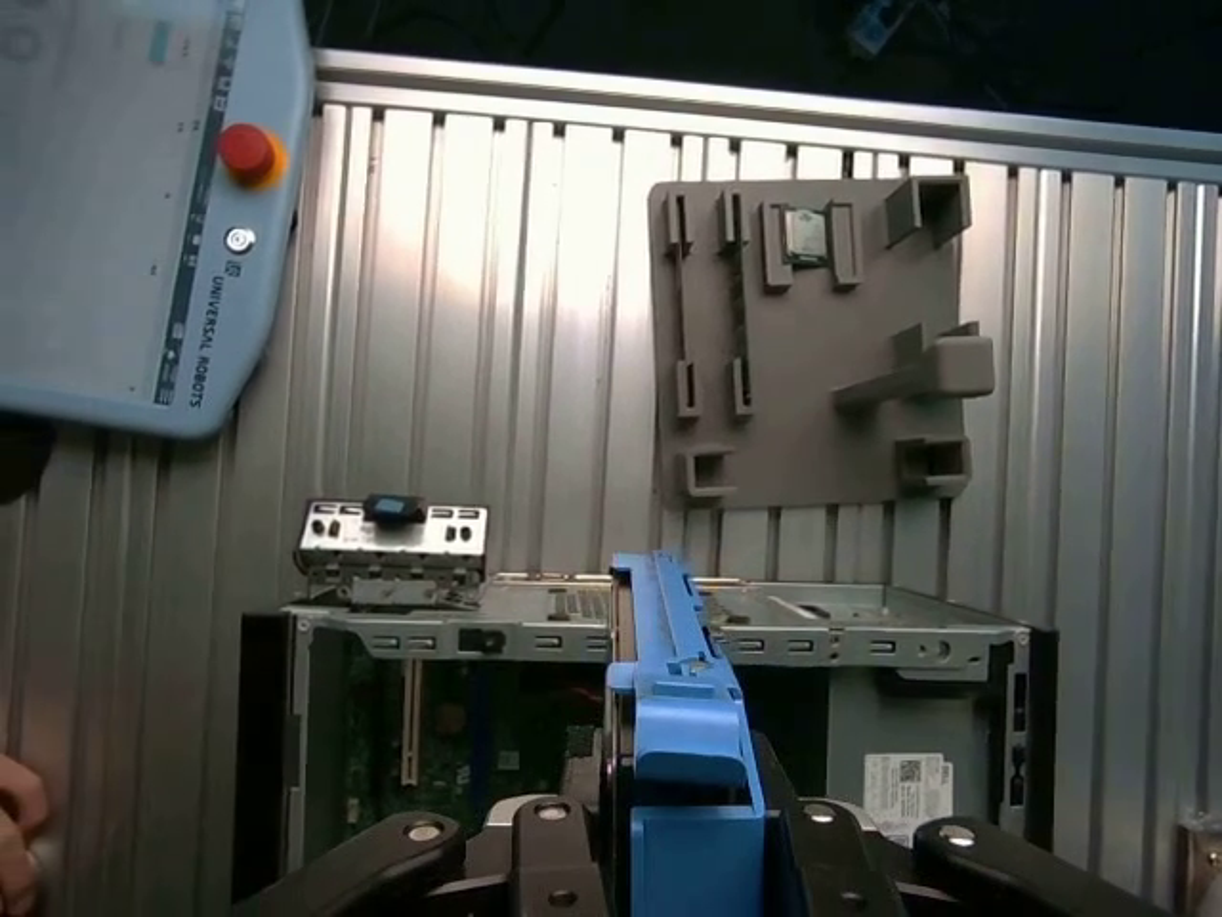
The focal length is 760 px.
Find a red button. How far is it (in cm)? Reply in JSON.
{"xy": [249, 151], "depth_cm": 43.6}
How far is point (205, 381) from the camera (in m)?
0.448
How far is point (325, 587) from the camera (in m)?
0.365
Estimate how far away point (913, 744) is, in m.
0.348
